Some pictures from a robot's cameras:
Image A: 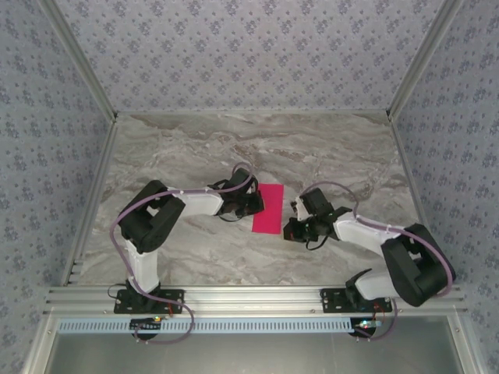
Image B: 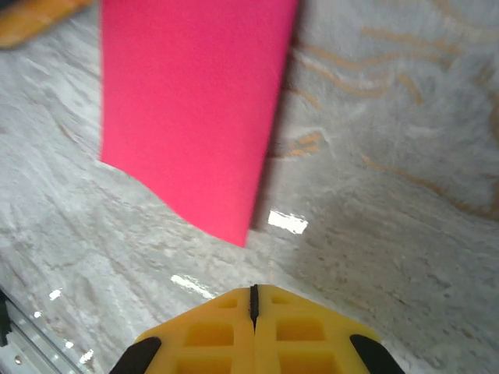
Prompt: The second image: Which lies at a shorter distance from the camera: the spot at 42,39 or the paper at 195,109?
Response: paper at 195,109

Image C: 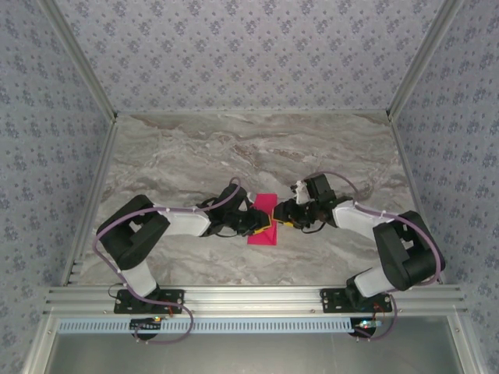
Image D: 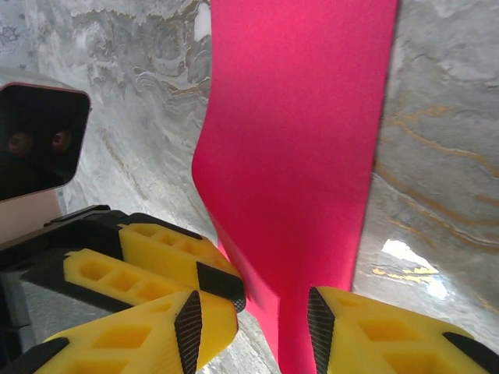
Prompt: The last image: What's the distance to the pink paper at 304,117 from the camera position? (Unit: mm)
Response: 123

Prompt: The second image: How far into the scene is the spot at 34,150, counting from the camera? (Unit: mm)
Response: 193

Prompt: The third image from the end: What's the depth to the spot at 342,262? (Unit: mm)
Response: 92

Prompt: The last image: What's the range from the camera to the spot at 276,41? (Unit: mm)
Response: 125

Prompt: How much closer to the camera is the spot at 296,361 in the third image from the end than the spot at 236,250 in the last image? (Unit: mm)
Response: 118

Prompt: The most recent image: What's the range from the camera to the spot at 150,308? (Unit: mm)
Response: 77

